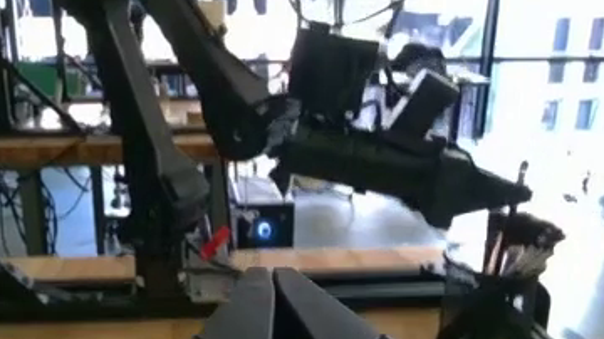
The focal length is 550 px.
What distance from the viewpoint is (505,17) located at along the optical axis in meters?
4.466

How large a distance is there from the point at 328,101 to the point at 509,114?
440.1cm

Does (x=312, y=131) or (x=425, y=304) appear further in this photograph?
(x=425, y=304)

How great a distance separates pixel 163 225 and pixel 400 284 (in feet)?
0.947

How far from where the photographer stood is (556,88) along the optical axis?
14.806ft

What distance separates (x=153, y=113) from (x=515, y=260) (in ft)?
1.238

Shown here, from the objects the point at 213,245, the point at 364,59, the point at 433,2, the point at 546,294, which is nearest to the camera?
the point at 364,59

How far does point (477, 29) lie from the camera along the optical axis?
4485 millimetres

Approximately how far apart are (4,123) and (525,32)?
13.080 feet

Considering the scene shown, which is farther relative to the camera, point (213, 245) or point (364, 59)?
point (213, 245)

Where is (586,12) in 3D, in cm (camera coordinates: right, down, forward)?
(211.1, -117.1, 448.7)

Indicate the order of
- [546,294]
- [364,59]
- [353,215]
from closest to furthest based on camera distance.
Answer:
[364,59]
[546,294]
[353,215]

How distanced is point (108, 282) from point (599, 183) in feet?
13.215

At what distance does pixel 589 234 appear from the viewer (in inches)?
131.58

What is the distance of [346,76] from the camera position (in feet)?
1.520

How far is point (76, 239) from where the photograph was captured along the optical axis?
2462 millimetres

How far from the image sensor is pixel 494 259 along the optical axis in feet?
1.747

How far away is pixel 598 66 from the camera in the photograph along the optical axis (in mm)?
4489

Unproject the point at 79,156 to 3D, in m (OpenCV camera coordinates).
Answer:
(-0.645, -0.038, 1.517)

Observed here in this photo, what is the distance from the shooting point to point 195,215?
1.873 ft

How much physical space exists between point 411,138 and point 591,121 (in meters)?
4.542

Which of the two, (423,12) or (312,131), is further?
(423,12)

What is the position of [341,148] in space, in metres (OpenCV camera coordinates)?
(0.031, -0.017, 0.474)
